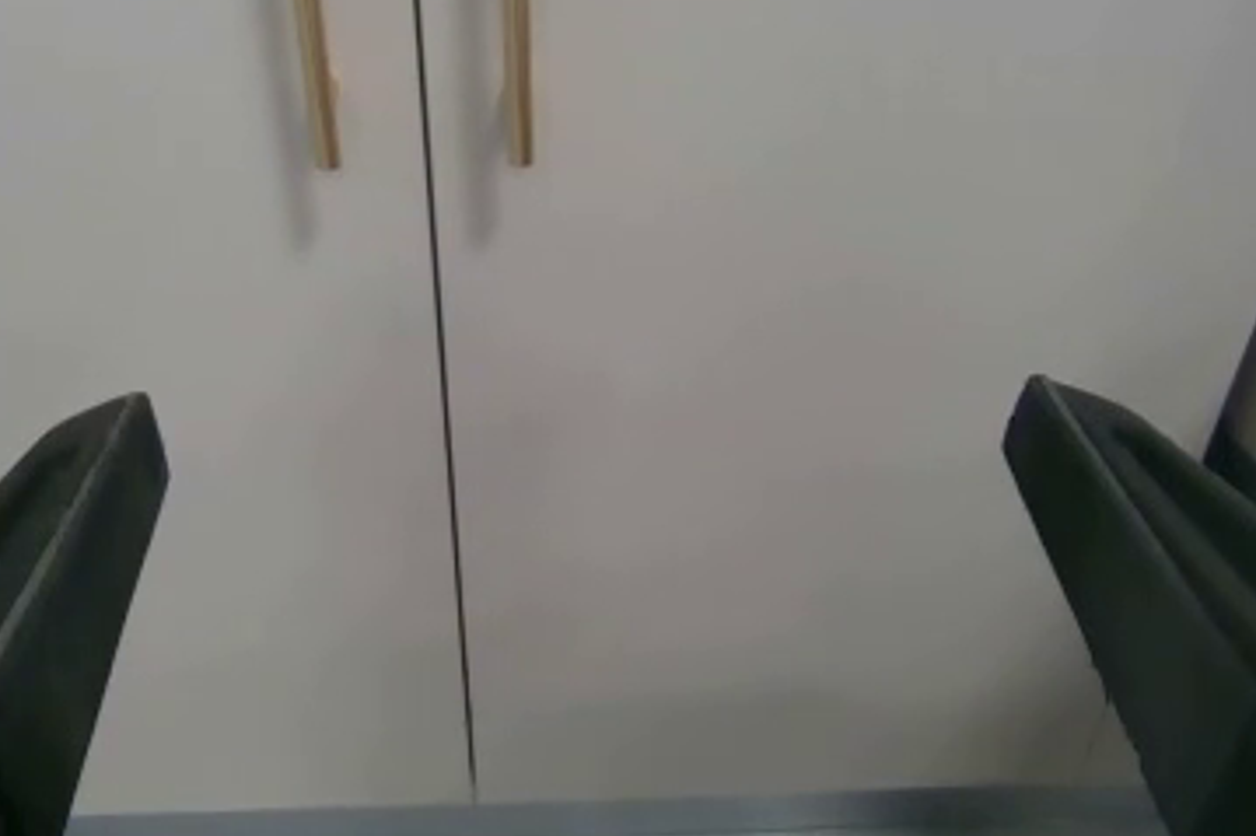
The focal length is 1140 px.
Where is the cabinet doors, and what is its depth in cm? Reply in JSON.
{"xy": [862, 355], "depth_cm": 57.1}
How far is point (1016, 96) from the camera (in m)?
0.50
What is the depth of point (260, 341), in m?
0.56
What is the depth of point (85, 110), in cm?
48.9
